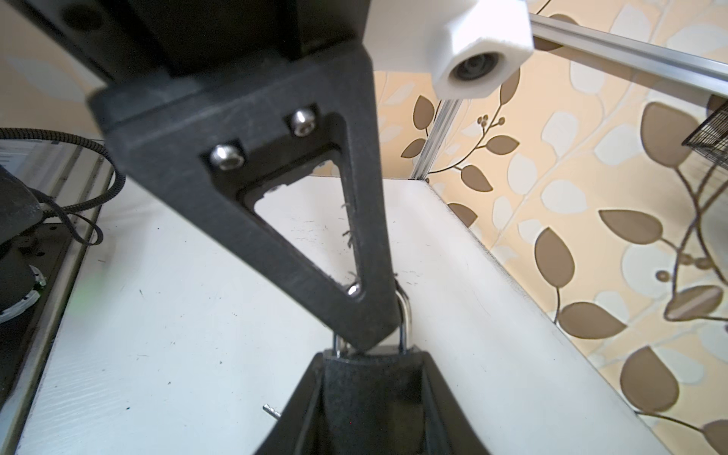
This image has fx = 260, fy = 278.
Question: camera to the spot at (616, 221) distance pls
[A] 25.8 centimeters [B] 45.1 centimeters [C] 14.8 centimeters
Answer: B

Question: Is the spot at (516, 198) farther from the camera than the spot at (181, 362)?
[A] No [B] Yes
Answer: B

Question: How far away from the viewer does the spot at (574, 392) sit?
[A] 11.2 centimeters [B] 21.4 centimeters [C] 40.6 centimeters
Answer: C

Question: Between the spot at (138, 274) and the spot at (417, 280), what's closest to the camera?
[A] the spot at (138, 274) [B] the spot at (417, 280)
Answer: A

